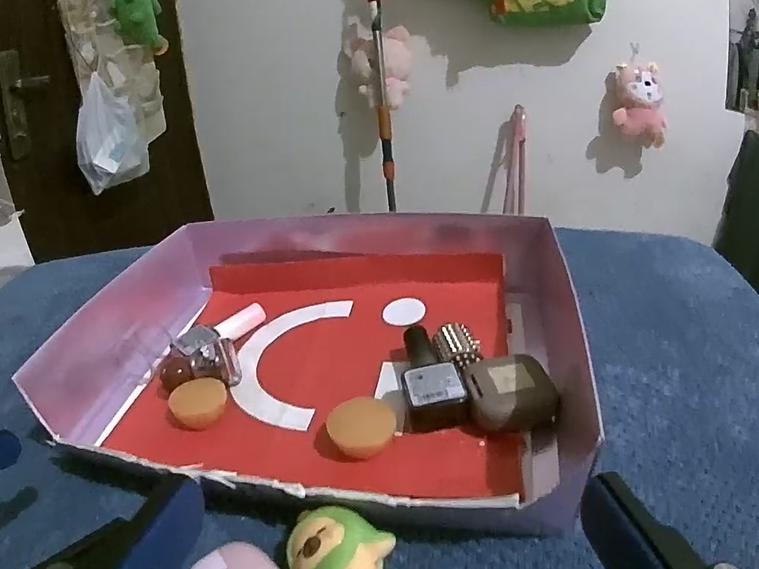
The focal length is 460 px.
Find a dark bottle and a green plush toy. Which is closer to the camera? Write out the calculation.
Dark bottle: at (433, 388), depth ≈ 25.0 cm
Green plush toy: at (136, 8), depth ≈ 81.9 cm
Compare the depths: 25.0 < 81.9
Closer to the camera: dark bottle
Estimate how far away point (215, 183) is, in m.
1.501
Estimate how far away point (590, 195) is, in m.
1.308
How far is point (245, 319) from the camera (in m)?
0.341
